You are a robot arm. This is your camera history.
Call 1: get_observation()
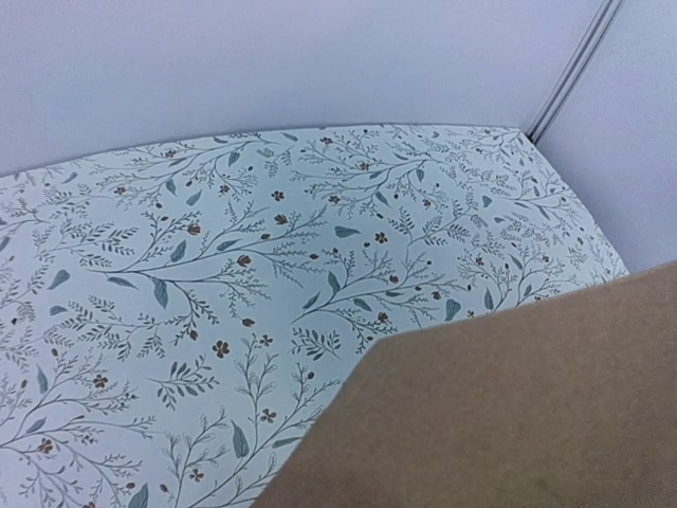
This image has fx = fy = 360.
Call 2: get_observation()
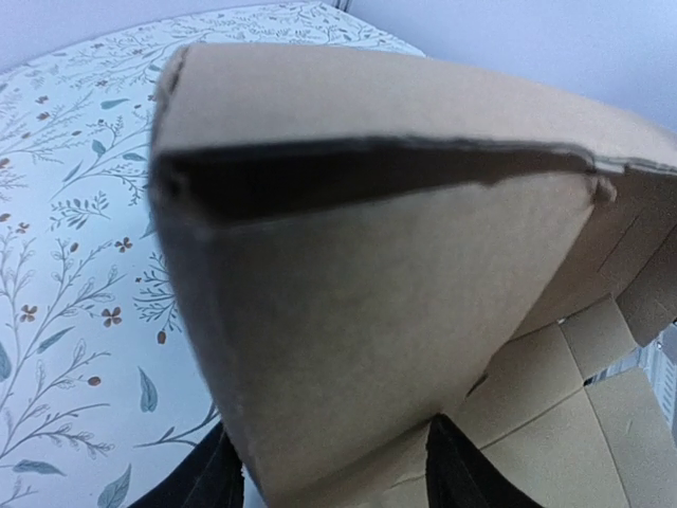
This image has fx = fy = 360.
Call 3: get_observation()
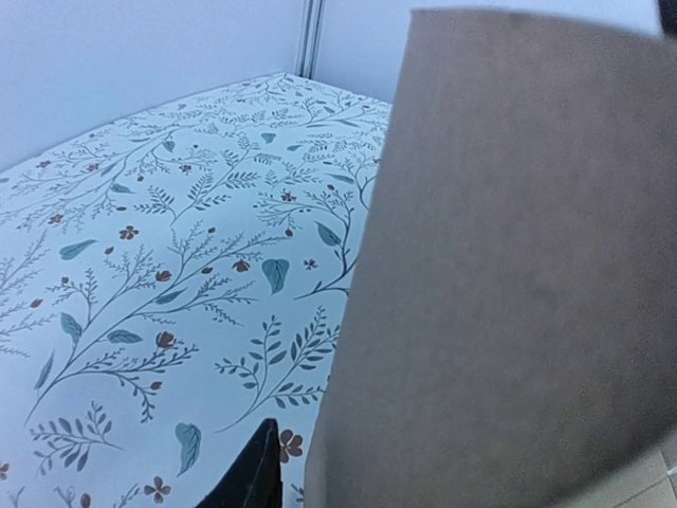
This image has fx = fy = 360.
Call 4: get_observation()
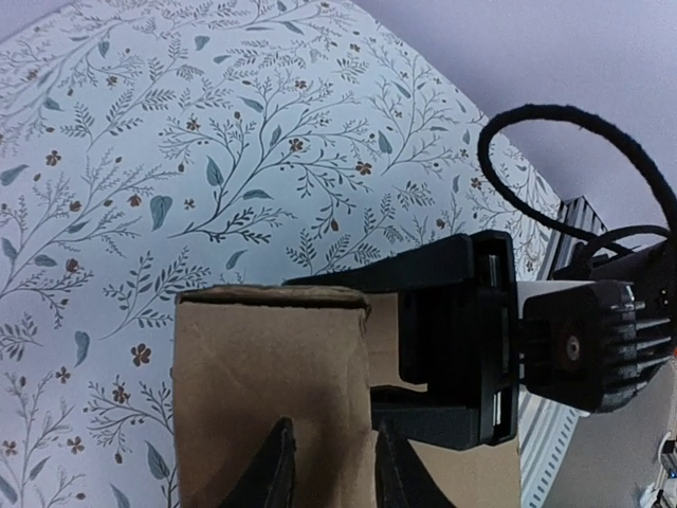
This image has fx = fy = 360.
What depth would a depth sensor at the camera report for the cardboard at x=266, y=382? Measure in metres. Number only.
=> 0.102
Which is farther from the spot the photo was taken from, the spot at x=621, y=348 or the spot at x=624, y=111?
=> spot at x=624, y=111
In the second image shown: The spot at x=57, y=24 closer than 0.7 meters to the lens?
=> yes
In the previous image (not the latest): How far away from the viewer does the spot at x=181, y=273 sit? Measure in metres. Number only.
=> 0.233
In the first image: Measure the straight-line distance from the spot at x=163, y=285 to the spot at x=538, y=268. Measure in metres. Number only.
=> 0.507
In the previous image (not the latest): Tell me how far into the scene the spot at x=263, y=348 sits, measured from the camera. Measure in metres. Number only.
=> 0.202
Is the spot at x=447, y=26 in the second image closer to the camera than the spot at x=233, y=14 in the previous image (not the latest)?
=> no
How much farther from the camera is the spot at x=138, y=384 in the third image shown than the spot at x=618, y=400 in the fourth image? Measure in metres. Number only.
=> 0.101
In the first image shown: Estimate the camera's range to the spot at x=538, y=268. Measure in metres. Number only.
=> 0.485
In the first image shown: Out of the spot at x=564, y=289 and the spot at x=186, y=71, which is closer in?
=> spot at x=186, y=71
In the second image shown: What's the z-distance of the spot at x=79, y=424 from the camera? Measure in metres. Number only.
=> 0.148
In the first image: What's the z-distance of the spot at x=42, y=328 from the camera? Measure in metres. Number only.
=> 0.290
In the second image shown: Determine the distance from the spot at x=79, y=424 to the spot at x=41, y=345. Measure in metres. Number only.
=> 0.056
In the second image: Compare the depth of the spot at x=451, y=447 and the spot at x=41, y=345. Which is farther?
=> spot at x=41, y=345
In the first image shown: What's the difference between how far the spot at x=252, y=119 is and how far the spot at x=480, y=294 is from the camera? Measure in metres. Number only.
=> 0.081
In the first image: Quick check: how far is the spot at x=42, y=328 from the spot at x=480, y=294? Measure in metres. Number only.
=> 0.517
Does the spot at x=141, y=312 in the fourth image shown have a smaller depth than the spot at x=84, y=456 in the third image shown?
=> no
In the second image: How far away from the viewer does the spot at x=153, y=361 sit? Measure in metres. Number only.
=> 0.183
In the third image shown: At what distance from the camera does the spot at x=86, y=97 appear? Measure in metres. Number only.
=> 0.354
